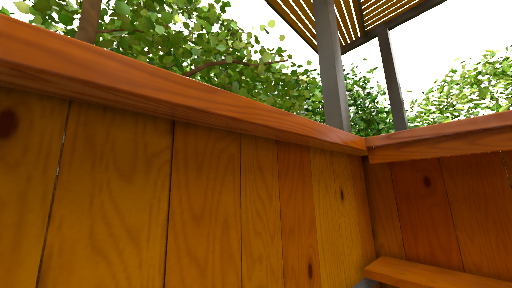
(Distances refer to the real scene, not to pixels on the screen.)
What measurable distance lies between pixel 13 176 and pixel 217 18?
107.86 inches

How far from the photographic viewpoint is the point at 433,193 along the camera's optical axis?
0.759m

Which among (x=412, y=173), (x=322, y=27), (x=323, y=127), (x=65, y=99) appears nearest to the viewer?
(x=65, y=99)

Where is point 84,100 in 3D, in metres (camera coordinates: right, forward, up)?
(-0.260, 0.301, 0.066)

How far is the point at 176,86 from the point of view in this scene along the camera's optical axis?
0.300m

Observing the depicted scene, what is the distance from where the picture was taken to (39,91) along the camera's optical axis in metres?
0.271

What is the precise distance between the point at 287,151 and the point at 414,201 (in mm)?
611

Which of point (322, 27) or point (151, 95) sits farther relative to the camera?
point (322, 27)

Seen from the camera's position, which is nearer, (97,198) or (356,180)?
(97,198)

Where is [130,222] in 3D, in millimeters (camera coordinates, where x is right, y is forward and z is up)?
(-200, 317, -125)

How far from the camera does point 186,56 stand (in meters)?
2.171

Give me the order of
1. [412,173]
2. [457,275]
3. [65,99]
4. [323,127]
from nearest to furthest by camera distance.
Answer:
[65,99], [323,127], [457,275], [412,173]

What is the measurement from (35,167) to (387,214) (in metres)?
1.086

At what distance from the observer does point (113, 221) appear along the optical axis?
0.994 feet

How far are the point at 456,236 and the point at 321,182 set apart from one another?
0.516 meters

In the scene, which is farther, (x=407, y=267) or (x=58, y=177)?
(x=407, y=267)

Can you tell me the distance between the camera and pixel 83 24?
1552 millimetres

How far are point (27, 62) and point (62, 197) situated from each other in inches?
6.87

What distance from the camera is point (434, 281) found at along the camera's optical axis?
62.2cm

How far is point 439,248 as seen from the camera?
72.9 cm

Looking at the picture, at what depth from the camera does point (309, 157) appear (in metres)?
0.678

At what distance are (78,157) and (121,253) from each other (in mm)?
157

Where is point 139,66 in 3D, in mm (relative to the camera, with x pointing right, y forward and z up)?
(-158, 270, 105)
